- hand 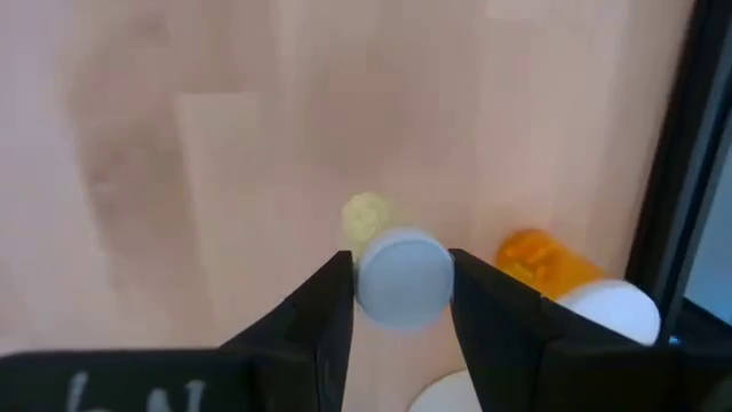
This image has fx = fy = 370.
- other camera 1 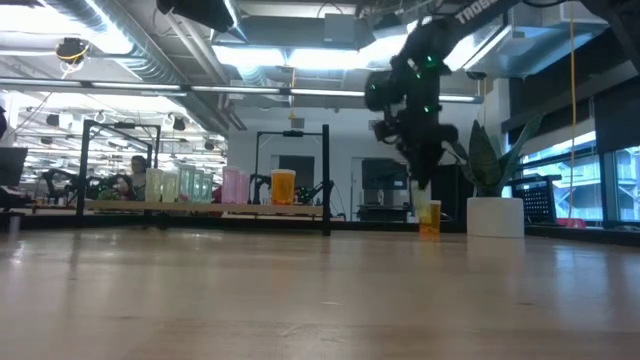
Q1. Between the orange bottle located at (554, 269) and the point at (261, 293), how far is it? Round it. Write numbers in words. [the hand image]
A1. fifteen centimetres

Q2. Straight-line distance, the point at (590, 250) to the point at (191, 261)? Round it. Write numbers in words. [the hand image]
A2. twenty-two centimetres

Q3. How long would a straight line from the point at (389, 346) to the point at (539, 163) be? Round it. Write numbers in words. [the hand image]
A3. fourteen centimetres

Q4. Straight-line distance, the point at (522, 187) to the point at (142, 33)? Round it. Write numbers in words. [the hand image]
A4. twenty centimetres

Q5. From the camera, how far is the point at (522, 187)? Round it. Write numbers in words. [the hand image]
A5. twenty centimetres

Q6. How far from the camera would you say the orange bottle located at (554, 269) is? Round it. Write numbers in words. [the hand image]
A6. seventeen centimetres

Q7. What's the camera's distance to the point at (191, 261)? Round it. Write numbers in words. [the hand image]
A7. nineteen centimetres

